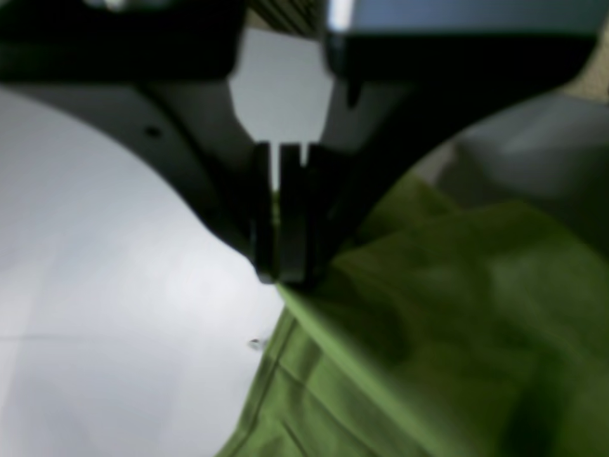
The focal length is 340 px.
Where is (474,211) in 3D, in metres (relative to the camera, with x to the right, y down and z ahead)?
(0.068, -0.007, 0.142)

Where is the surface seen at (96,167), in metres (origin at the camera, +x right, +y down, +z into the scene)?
(-0.189, -0.055, 0.299)

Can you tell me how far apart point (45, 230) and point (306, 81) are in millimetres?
310

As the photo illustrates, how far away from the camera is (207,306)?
8.92 inches

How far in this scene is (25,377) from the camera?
33.6 cm

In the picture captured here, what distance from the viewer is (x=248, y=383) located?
0.207 m

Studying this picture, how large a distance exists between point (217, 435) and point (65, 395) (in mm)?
182

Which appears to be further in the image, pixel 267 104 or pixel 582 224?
pixel 267 104

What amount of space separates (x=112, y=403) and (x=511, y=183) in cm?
31.1

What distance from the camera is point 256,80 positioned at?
21.8cm

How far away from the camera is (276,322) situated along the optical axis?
199mm

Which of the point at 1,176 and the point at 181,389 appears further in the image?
the point at 1,176

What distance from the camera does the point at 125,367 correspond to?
262 millimetres

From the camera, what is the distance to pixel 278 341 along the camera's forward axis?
0.632ft

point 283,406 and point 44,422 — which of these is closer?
point 283,406

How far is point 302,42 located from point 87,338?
0.292 meters

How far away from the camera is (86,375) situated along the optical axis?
28.5 centimetres
